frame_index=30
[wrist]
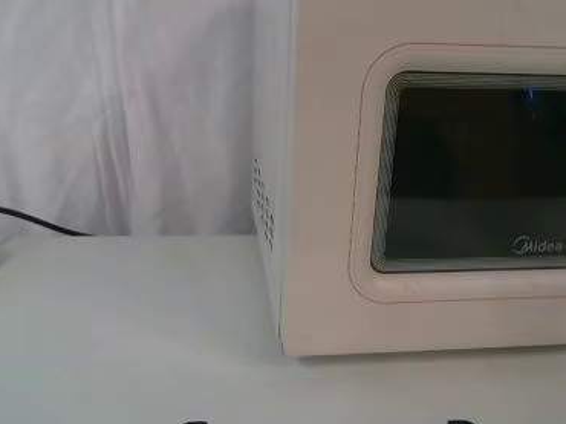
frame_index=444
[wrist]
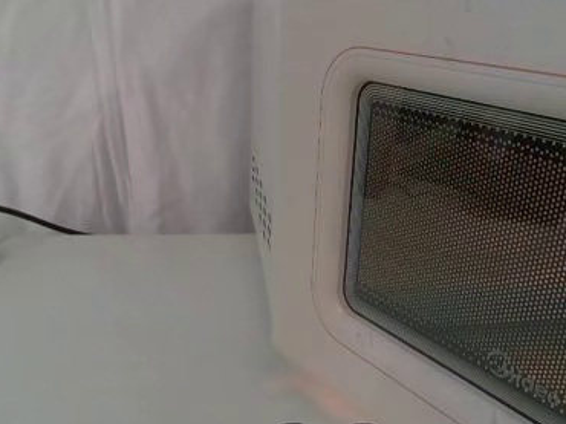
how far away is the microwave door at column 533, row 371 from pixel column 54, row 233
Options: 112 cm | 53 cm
53 cm
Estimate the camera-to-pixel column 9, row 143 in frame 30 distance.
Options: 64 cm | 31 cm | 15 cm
64 cm
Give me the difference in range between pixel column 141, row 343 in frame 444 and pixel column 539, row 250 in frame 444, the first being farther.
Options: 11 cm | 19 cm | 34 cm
19 cm
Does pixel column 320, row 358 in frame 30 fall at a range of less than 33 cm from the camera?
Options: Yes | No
No
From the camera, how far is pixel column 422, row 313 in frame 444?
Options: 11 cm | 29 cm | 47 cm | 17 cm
29 cm
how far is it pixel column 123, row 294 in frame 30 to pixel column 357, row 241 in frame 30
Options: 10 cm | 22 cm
22 cm
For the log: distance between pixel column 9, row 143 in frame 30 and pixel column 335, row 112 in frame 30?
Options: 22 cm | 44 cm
44 cm
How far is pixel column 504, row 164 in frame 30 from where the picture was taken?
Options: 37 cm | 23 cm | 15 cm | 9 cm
37 cm
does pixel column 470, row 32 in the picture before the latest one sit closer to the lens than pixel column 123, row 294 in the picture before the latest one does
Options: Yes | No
Yes
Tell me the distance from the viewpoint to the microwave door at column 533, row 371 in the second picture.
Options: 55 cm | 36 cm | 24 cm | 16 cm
24 cm
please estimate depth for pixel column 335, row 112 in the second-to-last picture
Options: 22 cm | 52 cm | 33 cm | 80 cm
33 cm
